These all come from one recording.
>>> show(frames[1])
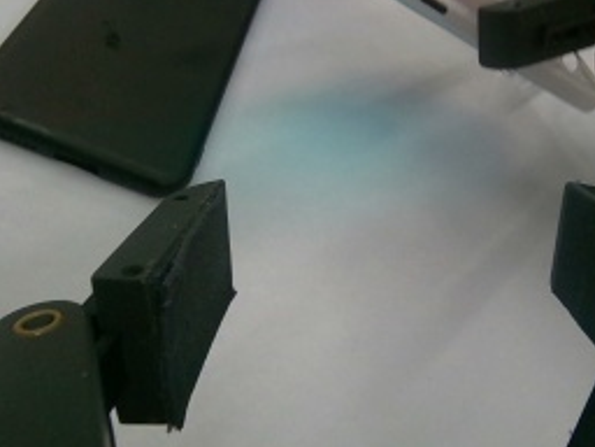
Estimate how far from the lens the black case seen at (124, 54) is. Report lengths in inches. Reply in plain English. I'd estimate 8.1 inches.
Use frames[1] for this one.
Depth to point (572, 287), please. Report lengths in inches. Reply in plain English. Its depth is about 3.8 inches.
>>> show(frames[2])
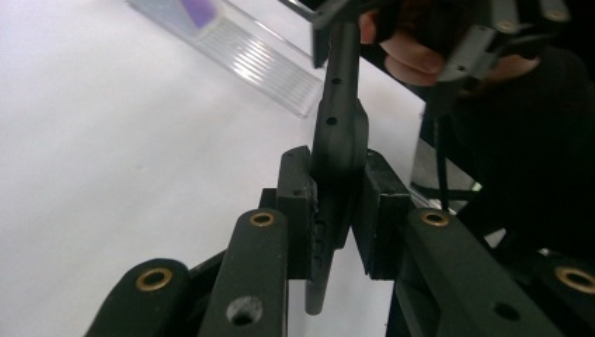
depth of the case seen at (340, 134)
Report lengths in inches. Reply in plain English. It's 3.4 inches away.
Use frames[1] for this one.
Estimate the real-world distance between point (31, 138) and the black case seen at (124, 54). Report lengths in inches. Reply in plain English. Roughly 2.0 inches in a straight line.
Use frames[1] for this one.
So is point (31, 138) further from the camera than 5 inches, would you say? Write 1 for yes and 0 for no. 1
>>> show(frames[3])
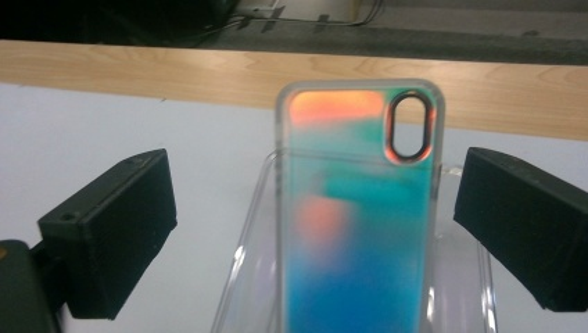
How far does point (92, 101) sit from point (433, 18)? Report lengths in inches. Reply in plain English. About 58.9 inches.
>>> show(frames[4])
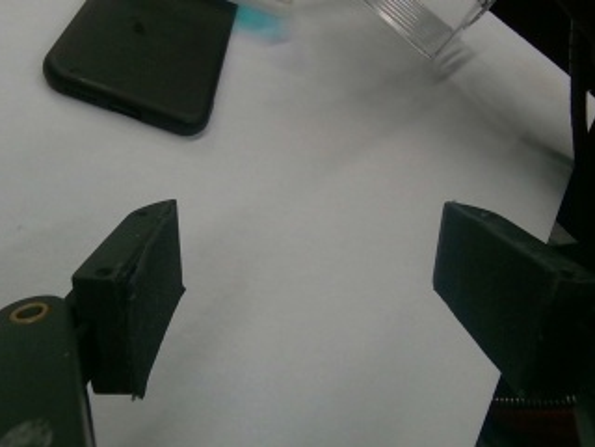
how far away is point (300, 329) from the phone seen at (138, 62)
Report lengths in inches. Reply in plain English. They're about 5.9 inches apart.
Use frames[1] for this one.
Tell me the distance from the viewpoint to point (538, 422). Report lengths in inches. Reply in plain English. 8.9 inches or so.
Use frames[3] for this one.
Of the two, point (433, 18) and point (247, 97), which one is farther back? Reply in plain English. Point (433, 18), by depth.
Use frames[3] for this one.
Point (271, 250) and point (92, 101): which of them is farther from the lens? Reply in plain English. My answer is point (92, 101).
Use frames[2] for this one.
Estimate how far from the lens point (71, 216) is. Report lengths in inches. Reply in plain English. I'd estimate 8.1 inches.
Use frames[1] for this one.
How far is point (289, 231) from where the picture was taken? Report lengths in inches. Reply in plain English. It's about 8.4 inches away.
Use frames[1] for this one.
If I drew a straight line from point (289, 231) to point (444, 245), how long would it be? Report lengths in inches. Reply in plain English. Estimated: 3.3 inches.
